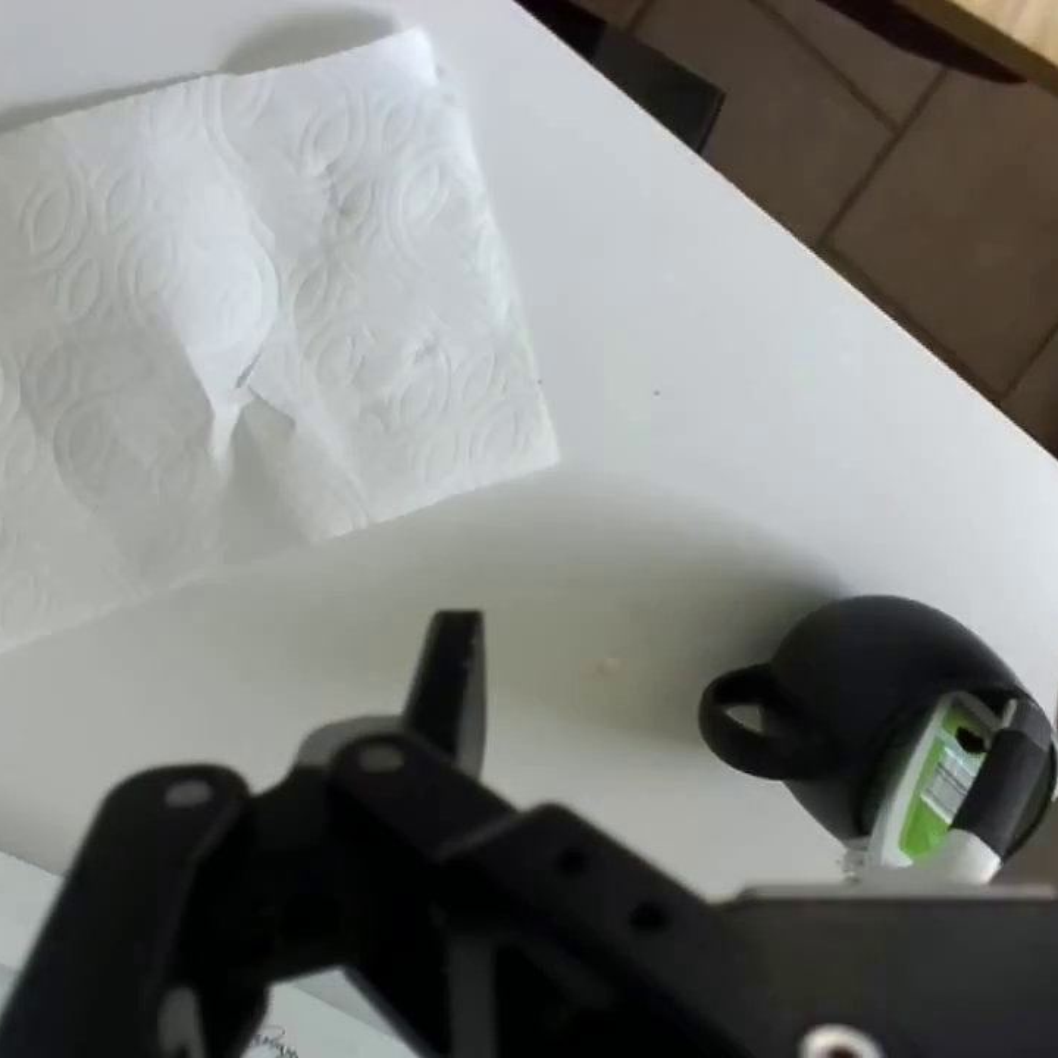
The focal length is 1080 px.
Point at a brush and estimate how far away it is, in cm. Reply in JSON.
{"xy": [932, 792], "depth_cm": 41.0}
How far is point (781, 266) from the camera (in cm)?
45.7
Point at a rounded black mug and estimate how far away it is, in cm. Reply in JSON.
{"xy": [867, 656], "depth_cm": 43.5}
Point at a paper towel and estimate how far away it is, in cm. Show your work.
Pixel: (118, 369)
Endpoints: (46, 116), (202, 574)
Apparent size = √((202 − 46)² + (574 − 116)²) = 484 px
True size ≈ 17.8 cm
Distance from the camera = focal length × true size ÷ apparent size = 1080 × 17.8 ÷ 484 = 39.7 cm
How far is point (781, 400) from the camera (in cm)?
47.3
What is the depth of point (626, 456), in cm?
46.6
